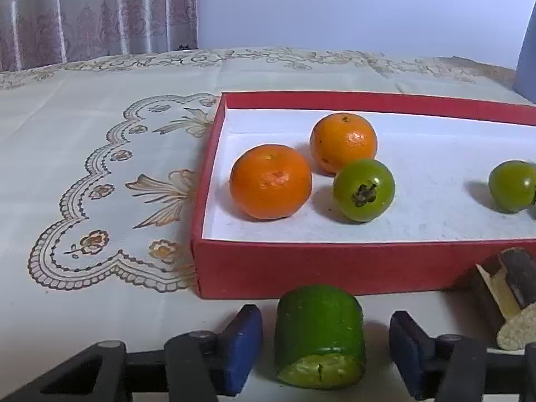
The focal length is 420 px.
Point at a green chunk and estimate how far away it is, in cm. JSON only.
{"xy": [319, 339], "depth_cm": 12.9}
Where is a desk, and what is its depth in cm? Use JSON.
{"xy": [33, 211], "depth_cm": 21.9}
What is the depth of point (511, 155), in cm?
33.4
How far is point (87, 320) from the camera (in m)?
0.16
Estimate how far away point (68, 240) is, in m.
0.20
